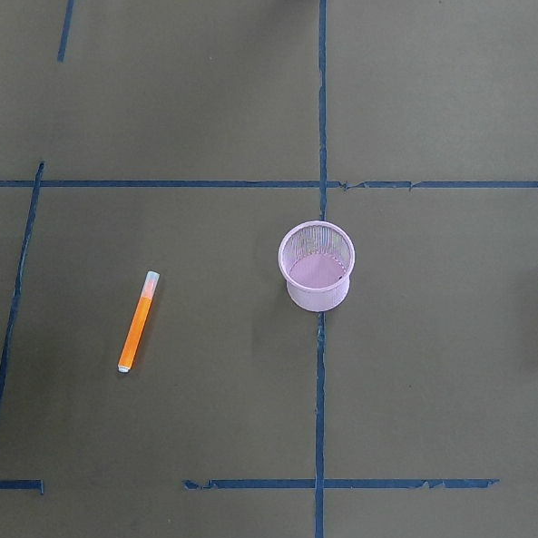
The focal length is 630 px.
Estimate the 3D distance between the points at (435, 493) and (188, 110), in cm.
63.1
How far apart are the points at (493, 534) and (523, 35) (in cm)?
72.3
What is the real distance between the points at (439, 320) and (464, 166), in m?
0.233
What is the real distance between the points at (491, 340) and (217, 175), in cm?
43.9
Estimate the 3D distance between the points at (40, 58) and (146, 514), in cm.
69.0
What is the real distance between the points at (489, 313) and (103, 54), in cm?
69.2
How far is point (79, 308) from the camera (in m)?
0.829
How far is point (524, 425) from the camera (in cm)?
78.5
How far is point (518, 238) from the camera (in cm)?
87.0
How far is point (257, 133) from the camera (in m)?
0.931
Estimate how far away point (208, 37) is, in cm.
98.4
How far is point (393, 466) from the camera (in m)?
0.764
